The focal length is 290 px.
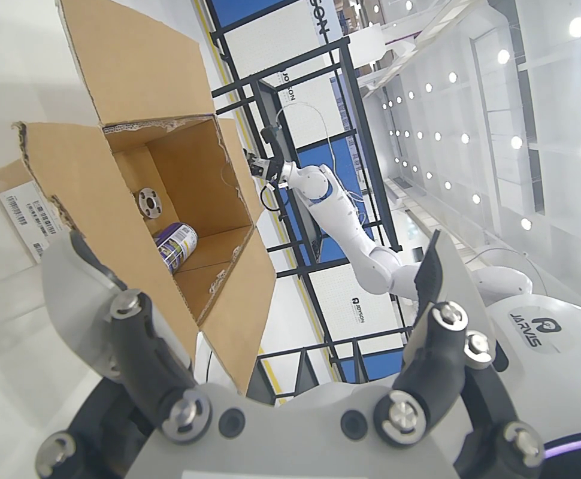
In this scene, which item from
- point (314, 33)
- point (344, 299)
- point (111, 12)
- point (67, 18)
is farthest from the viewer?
point (344, 299)

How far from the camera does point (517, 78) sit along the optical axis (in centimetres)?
392.0

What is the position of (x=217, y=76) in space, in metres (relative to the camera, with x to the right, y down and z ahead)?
(-0.731, -1.620, 2.733)

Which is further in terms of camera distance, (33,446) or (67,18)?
(33,446)

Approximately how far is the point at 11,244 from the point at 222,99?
9.392 ft

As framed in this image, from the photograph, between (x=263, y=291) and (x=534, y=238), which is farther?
(x=534, y=238)

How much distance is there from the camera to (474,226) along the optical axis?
216.48 inches

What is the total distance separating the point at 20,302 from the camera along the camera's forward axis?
0.295 meters

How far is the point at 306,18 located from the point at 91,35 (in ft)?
10.488

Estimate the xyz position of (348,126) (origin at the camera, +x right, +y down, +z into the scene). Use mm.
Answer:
(629, -1233, 3032)

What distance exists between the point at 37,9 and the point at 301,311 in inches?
132.90

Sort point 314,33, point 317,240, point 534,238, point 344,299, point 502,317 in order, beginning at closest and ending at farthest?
1. point 502,317
2. point 317,240
3. point 314,33
4. point 344,299
5. point 534,238

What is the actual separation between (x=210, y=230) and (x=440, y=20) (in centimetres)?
540.6

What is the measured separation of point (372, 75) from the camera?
17.758 ft

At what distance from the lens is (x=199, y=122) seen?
0.502 m

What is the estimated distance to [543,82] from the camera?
11.821 feet

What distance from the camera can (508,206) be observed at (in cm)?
467.3

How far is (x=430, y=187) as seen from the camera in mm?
6092

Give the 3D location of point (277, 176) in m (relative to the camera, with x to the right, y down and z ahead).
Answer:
(-0.036, -0.168, 0.765)

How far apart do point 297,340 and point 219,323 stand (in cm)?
294.1

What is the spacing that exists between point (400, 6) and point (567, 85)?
2.980m

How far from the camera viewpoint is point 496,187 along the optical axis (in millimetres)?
4695

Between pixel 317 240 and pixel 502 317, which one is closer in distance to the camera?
pixel 502 317
